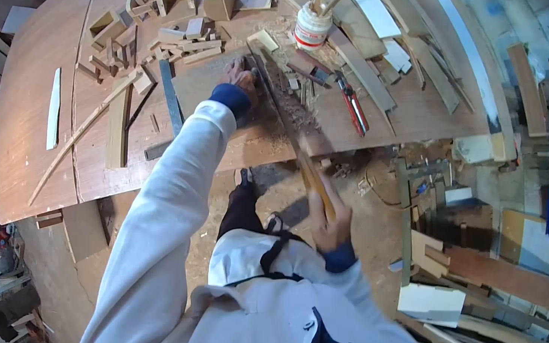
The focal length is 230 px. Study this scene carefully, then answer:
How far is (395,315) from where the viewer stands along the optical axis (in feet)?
4.379

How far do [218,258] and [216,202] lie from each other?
825 mm

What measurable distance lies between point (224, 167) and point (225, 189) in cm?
79.2

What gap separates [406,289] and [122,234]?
5.703 ft

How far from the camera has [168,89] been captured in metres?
0.514

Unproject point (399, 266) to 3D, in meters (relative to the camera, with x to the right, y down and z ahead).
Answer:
(0.866, 0.625, 1.310)

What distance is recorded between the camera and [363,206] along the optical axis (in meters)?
1.363

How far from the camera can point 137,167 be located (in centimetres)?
51.0

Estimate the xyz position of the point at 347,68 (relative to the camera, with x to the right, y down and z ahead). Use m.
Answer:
(0.192, -0.271, 0.541)

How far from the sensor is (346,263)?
356mm

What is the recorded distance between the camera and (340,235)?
350 millimetres

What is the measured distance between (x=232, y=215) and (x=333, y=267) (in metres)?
0.446

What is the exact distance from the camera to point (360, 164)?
4.272 ft

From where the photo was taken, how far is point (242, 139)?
52.4 cm

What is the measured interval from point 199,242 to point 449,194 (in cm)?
173.0

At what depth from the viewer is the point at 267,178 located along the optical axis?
1.285m

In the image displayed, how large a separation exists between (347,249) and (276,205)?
0.934m

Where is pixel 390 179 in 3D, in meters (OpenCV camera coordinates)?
(0.735, 0.035, 1.326)
